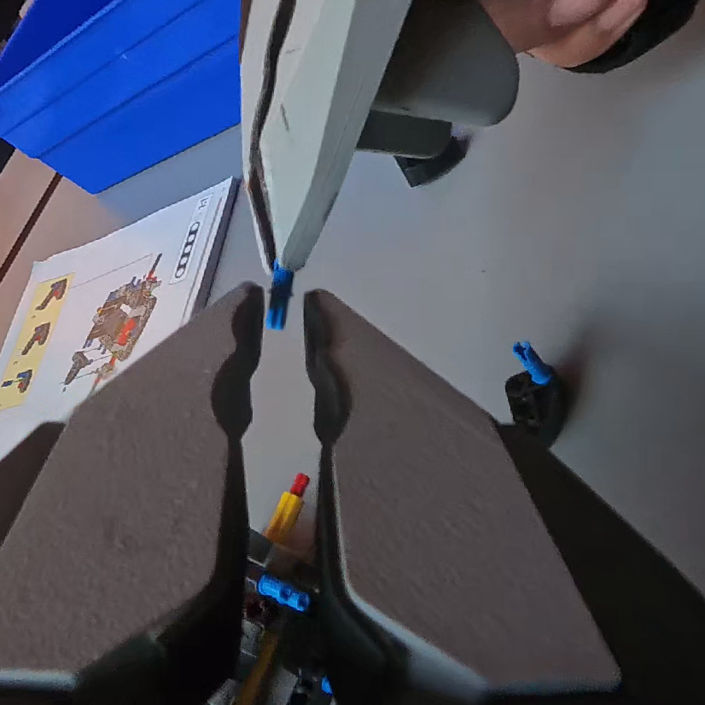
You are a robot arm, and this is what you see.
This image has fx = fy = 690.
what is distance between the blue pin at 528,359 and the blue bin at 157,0 27.5cm
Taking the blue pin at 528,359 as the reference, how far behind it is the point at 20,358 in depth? 22.7cm
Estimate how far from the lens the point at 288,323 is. 29.9cm
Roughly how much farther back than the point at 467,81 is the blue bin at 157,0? 18.0cm
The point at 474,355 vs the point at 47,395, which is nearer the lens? The point at 474,355
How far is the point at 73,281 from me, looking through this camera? 44.1cm
